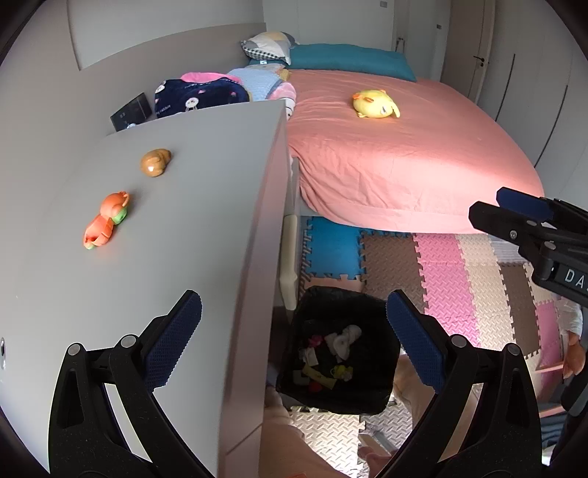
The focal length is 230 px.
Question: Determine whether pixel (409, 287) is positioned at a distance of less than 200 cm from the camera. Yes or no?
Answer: Yes.

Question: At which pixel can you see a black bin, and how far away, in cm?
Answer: (338, 353), 72.3 cm

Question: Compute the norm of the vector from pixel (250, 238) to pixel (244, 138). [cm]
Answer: 16.7

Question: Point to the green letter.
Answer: Green letter not found.

